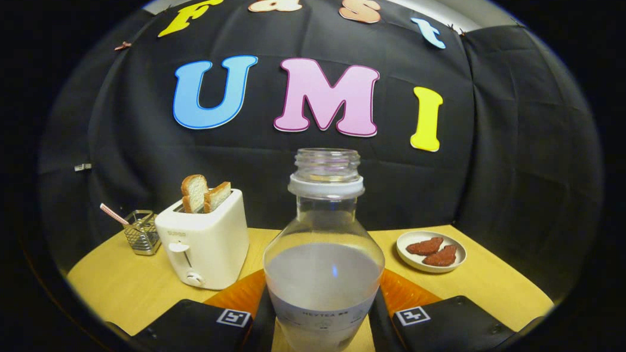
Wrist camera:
### Does pixel (241, 237) fall at a range of less than 30 centimetres from the camera? (yes/no)
No.

### Which would the camera see as farther away: pixel (172, 193) or pixel (214, 308)?
Pixel (172, 193).

### Compared with pixel (292, 136), is pixel (454, 173) farther from the camera? (yes/no)
Yes.

### Say the depth of pixel (412, 204). Don't use digits.
Seventy-two centimetres.

